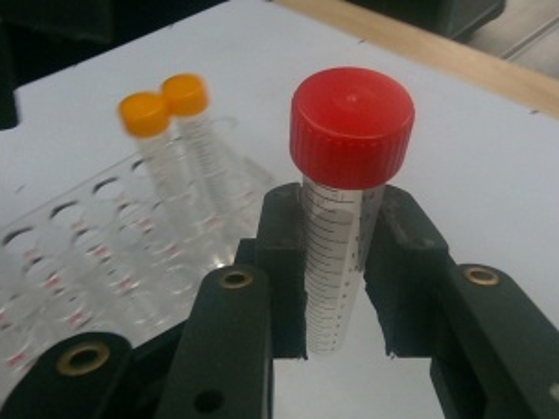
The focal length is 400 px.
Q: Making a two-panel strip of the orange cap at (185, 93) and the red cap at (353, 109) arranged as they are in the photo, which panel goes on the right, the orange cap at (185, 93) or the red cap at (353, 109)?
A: the red cap
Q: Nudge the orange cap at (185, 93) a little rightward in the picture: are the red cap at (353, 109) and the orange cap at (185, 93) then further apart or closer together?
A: closer together
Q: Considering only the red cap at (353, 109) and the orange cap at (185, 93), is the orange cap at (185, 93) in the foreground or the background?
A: the background
